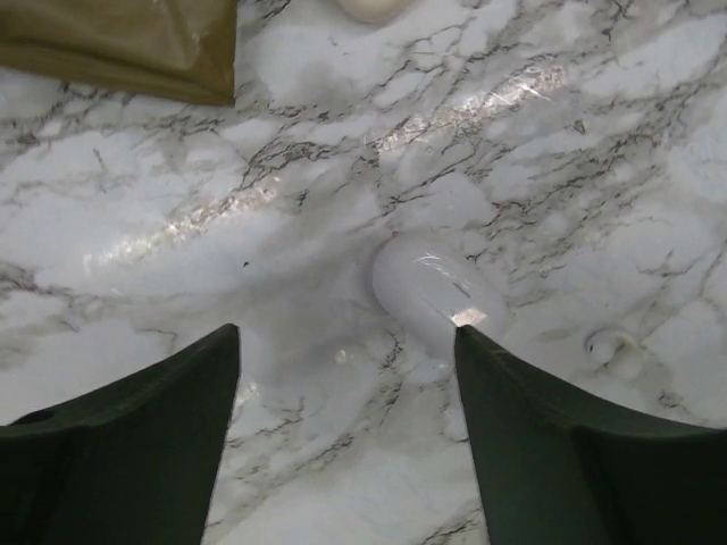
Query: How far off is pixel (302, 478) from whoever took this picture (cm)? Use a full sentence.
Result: Pixel (302, 478) is at a depth of 21.7 centimetres.
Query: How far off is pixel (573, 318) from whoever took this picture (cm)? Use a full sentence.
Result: Pixel (573, 318) is at a depth of 22.0 centimetres.
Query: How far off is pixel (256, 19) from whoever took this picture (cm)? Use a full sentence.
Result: Pixel (256, 19) is at a depth of 18.2 centimetres.
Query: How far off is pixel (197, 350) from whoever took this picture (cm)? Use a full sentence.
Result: Pixel (197, 350) is at a depth of 11.6 centimetres.
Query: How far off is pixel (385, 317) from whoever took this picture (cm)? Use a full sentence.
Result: Pixel (385, 317) is at a depth of 20.9 centimetres.
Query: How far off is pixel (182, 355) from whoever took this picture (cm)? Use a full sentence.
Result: Pixel (182, 355) is at a depth of 11.1 centimetres.
